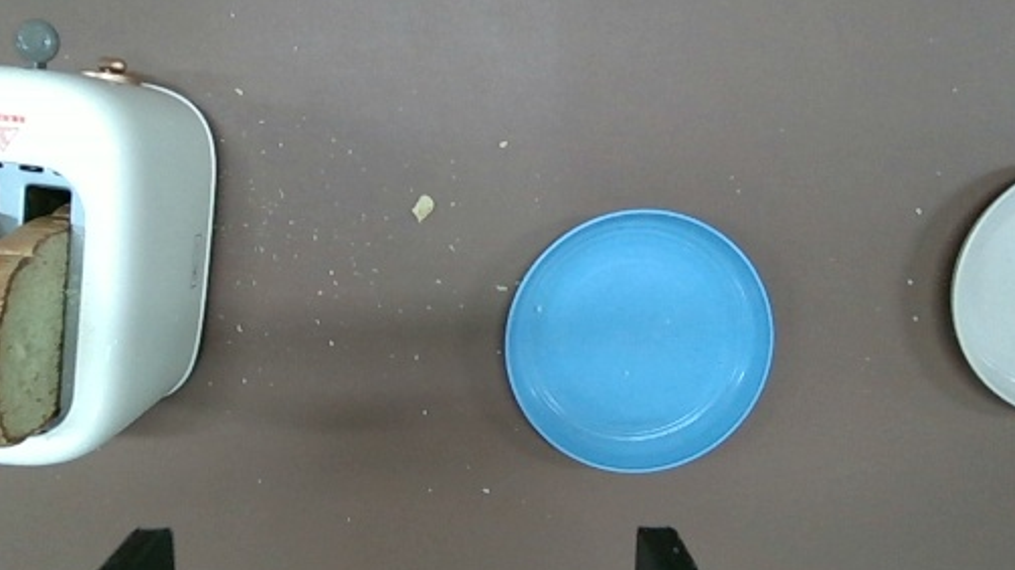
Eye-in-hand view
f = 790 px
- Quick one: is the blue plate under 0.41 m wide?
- Yes
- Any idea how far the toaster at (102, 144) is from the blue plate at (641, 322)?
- Approx. 0.388 m
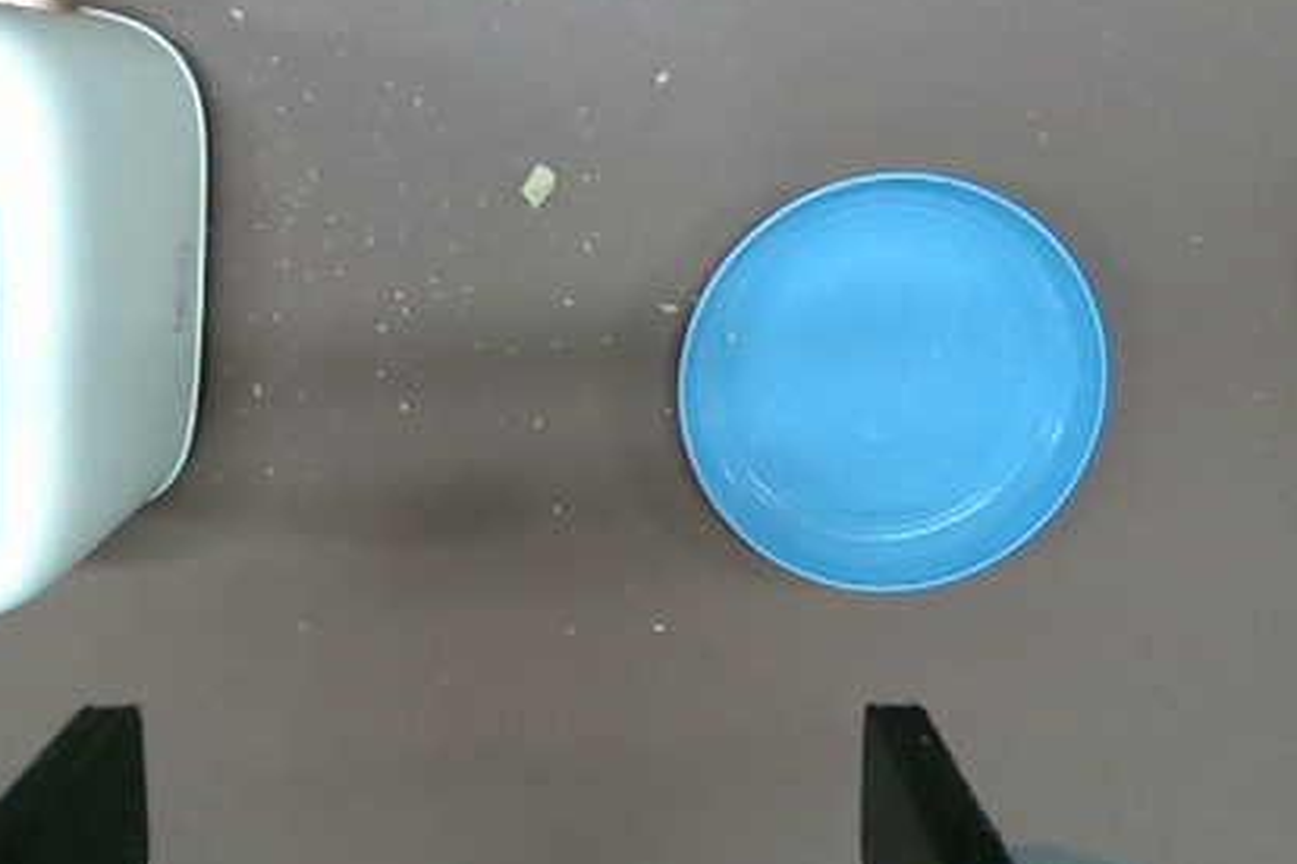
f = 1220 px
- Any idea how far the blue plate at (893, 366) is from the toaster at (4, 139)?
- Approx. 0.391 m
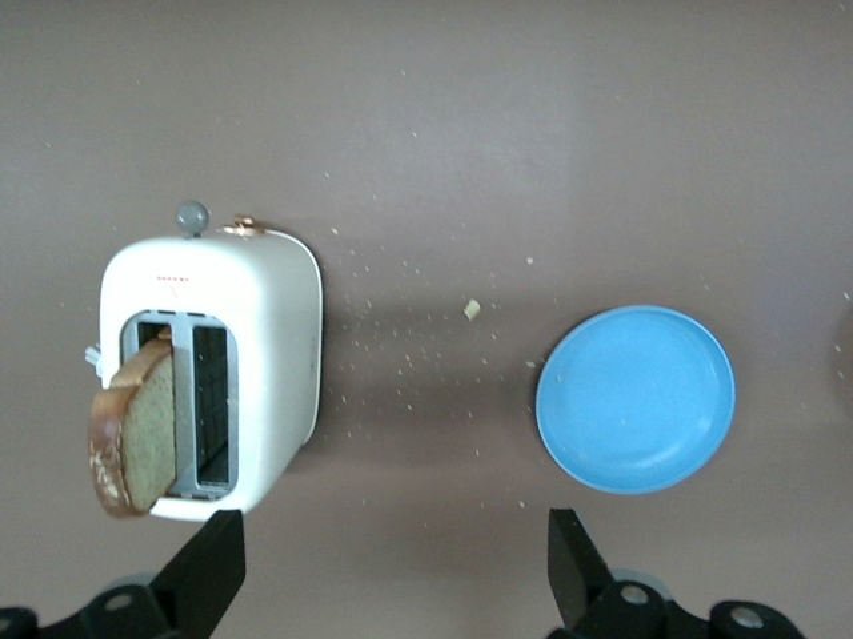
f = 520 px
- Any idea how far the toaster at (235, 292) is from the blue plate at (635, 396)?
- Approx. 0.401 m
